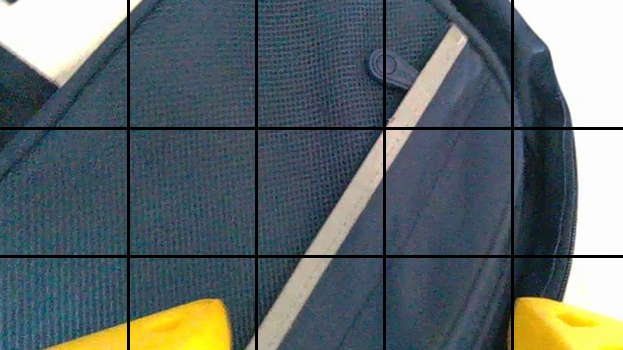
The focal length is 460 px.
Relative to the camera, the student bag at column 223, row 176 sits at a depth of 16.9 centimetres.
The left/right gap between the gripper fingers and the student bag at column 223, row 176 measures 5.3 centimetres left.
